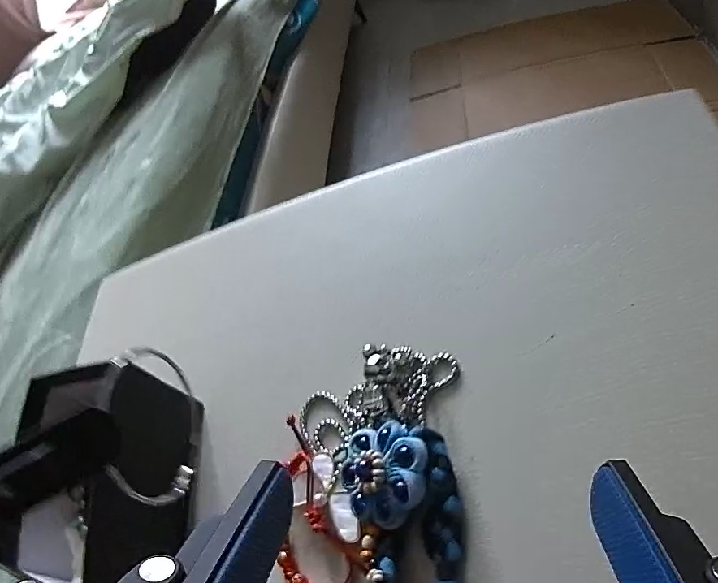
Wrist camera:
Question: Depth check: which is nearer the camera, the spot at column 83, row 21 or the spot at column 49, row 127?
Answer: It looks like the spot at column 49, row 127 is nearer.

Question: Which has the lower depth value, the spot at column 377, row 576 or the spot at column 437, row 222?
Answer: The spot at column 377, row 576 is nearer.

Question: How far is the spot at column 377, row 576 to the spot at column 83, row 21?
Answer: Somewhere around 143.9 cm.

Question: Judging from the image, how far is the spot at column 49, row 127 from the spot at column 627, row 290?
Answer: Roughly 77.5 cm.

Question: How far is the spot at column 437, row 222 to the spot at column 161, row 201?
Answer: Best guess: 34.6 cm.

Question: For this image, determine the depth of the spot at column 608, row 435.
Answer: 14.8 cm or so.

